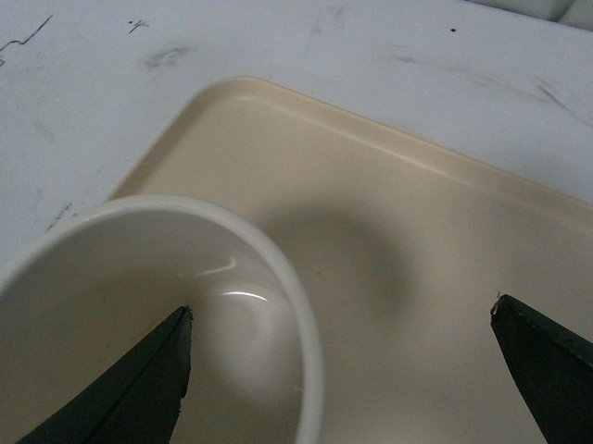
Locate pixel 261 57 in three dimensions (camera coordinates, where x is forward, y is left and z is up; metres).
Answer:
(0.246, 0.024, 0.113)

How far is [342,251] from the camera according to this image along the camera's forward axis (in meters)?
0.182

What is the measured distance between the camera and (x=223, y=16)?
0.880 ft

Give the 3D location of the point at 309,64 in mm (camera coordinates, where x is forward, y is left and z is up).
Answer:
(240, -8, 106)

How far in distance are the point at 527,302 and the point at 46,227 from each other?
0.816 feet

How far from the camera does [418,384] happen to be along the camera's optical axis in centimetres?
15.5

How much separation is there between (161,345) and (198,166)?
0.471ft

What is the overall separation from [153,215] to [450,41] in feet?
0.737

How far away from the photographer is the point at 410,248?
0.589 feet

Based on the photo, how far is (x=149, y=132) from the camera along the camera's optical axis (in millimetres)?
226

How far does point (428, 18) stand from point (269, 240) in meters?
0.229

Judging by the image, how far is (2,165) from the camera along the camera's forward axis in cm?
22.6

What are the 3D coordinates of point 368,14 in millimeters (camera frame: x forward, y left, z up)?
(254, -49, 147)

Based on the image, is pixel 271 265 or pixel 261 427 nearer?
pixel 271 265

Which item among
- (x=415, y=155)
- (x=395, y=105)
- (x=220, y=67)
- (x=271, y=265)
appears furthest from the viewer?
(x=220, y=67)

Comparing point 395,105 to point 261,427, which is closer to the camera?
point 261,427

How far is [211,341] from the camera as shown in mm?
169

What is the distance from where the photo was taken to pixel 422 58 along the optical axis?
0.764 ft

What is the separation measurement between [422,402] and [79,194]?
0.209 m

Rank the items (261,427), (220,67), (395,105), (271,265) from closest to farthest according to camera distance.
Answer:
(271,265) < (261,427) < (395,105) < (220,67)

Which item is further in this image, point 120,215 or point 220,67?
point 220,67

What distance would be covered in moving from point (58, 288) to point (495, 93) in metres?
0.237

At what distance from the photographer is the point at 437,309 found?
166mm
